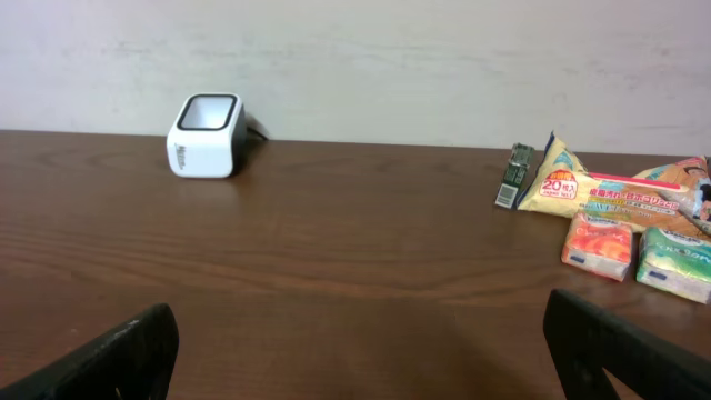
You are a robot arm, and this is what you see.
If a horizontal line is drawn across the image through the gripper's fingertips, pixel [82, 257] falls above it.
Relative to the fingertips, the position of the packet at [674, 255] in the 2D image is higher.
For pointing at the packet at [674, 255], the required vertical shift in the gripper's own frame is down.
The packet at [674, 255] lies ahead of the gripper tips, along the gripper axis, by 8.3 inches.
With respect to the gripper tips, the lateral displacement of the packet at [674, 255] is 11.7 inches to the right.
